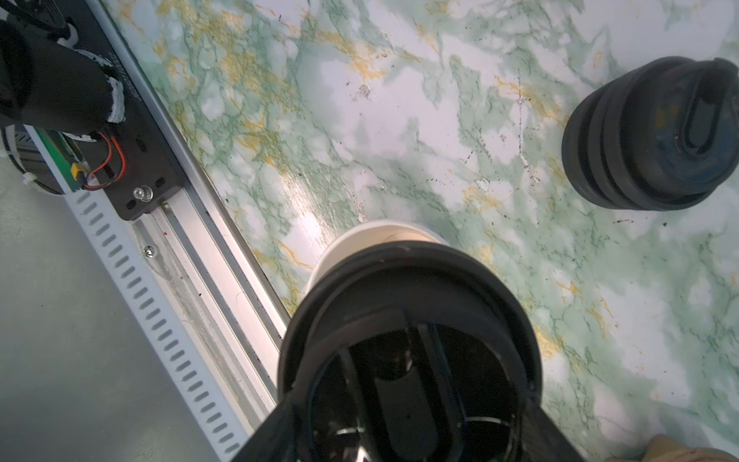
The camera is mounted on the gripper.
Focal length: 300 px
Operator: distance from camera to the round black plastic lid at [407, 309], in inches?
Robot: It's roughly 2.9 in from the lens.
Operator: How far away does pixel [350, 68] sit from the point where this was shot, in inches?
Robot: Its depth is about 9.9 in.
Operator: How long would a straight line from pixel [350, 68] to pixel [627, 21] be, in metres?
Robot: Just about 0.213 m.
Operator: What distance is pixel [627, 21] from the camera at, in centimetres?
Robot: It's 20.3 cm away.
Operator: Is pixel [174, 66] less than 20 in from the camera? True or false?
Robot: true
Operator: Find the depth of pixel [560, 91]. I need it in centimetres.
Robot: I'd estimate 21.6 cm.
